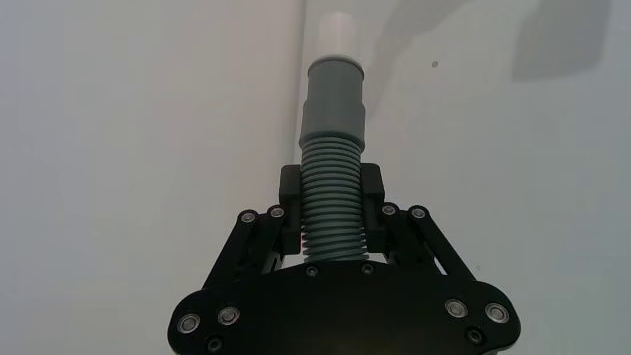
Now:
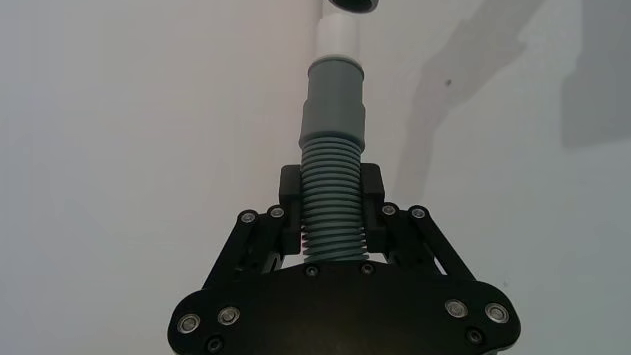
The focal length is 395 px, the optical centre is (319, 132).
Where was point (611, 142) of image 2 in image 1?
[597, 132]
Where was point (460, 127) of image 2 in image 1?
[446, 109]
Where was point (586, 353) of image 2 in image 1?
[557, 337]
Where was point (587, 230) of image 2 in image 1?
[567, 218]
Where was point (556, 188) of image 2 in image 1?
[539, 175]
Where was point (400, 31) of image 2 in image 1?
[390, 9]
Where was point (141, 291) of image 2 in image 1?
[101, 260]
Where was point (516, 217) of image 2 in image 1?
[497, 202]
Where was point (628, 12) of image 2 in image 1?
[623, 4]
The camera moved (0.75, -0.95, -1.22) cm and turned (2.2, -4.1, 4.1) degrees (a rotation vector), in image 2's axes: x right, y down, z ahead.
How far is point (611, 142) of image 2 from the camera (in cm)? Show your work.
Same point in image 1: (597, 132)
Lens distortion: small
Corrected for the turn = (597, 132) rotated by (-2.2, 4.1, -4.1) degrees = (641, 126)
Disparity in x = 641 − 611 = 30 px
Pixels from centre = 641 − 319 = 322 px
Depth = (focal length × move right − pixels from centre × move ahead) / disparity = (395 × 0.75 − 322 × (-1.22)) / 30 = (296.25 − (-392.84)) / 30 = 689.09 / 30 = 23.0 cm
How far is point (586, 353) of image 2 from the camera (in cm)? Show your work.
Same point in image 1: (557, 337)
Lens distortion: small
Corrected for the turn = (557, 337) rotated by (-2.2, 4.1, -4.1) degrees = (619, 348)
Disparity in x = 619 − 586 = 33 px
Pixels from centre = 619 − 319 = 300 px
Depth = (focal length × move right − pixels from centre × move ahead) / disparity = (395 × 0.75 − 300 × (-1.22)) / 33 = (296.25 − (-366)) / 33 = 662.25 / 33 = 20.1 cm
